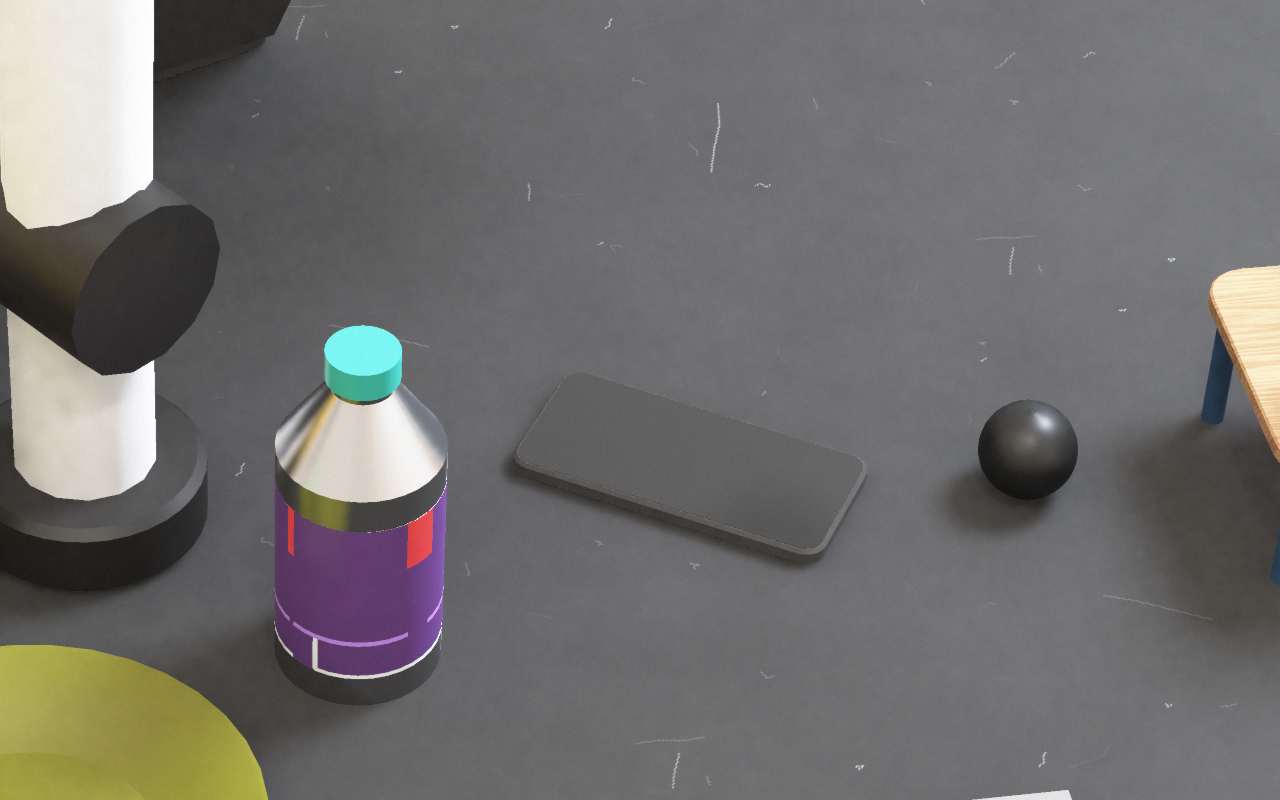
Work out whether point column 225, row 788 or point column 676, row 298 is the more distant one. Answer: point column 676, row 298
Tell me the distance from the camera to the bottle seen at column 359, row 529. Use feet. Roughly is fine. Digits only. Answer: 6
How far does the ball seen at column 1028, row 449 lie from the point of view of this shot? Use feet. Roughly is fine. Digits only. Answer: 6
Give me the depth of point column 298, row 541. Use feet. Roughly is fine. Digits only. Answer: 6
I'm wondering how far the ball seen at column 1028, row 449 is from the bottle seen at column 359, row 529. Use feet. Roughly is fine. Digits only. Answer: 1
If you stretched a string from point column 676, row 298 straight to point column 298, row 541, how long would it be? Use feet. Roughly is fine. Digits only. Answer: 1
